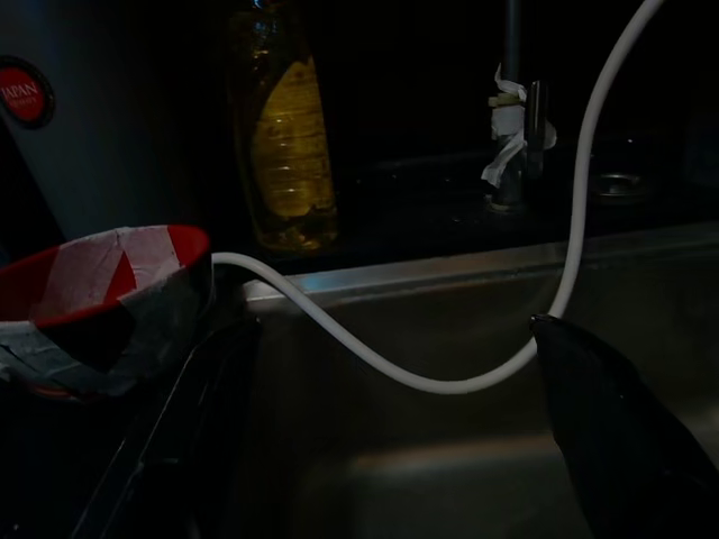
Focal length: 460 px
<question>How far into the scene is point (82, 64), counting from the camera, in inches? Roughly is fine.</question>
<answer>Around 13 inches</answer>
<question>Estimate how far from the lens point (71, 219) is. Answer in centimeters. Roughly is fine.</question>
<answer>Around 37 centimeters</answer>
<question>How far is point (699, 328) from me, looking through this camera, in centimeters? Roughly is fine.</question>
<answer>Around 41 centimeters</answer>
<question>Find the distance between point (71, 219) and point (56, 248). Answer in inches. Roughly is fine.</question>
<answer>Around 4 inches</answer>
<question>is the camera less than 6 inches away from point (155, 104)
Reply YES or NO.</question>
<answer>NO</answer>
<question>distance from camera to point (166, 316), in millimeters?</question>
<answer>Around 230 millimeters</answer>
